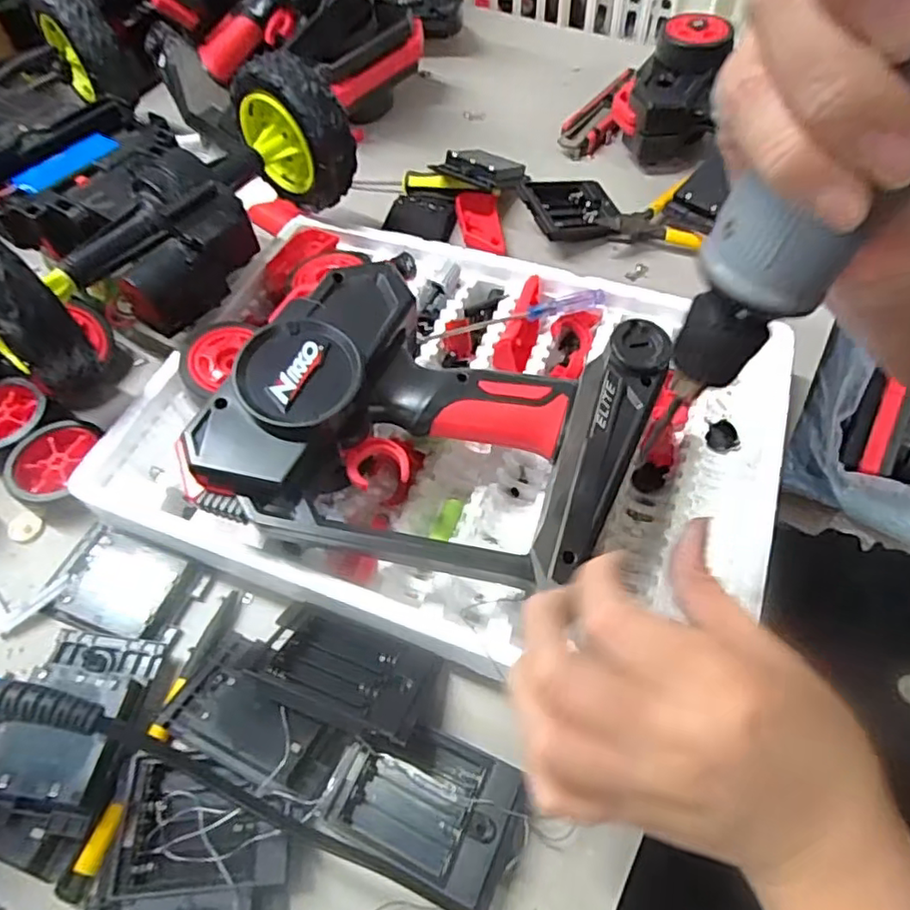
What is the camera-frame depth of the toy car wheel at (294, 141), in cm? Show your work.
Edge pixels: (254, 58), (336, 204)
True size across the line of sight: about 11.0 cm
Apparent size = sqrt((336 - 254)^2 + (204 - 58)^2) = 167 px
Focal length: about 620 px
Distance = focal length * true size / apparent size = 620 * 11.0 / 167 = 40.8 cm
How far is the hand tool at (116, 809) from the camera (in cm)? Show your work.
Edge pixels: (239, 592), (65, 901)
True size across the line of sight: about 16.4 cm
Apparent size = sqrt((239 - 65)^2 + (901 - 592)^2) = 355 px
Distance = focal length * true size / apparent size = 620 * 16.4 / 355 = 28.6 cm
